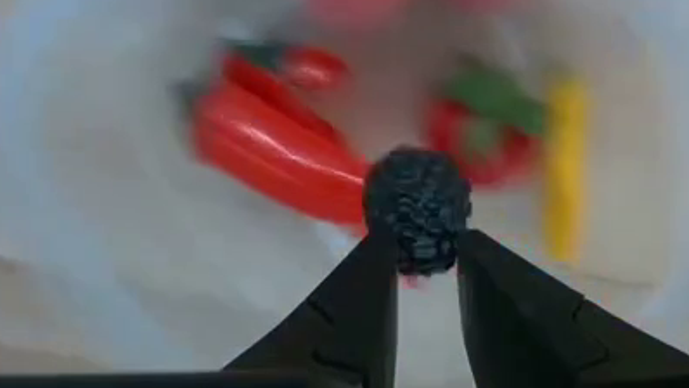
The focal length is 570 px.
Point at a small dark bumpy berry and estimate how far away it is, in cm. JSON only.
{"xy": [419, 206], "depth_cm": 11.3}
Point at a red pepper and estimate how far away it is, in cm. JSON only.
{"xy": [270, 149], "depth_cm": 15.4}
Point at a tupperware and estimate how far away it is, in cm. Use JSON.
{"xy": [9, 106], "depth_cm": 18.0}
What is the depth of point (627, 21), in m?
0.17
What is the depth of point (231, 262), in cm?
20.3
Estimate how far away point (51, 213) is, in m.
0.20
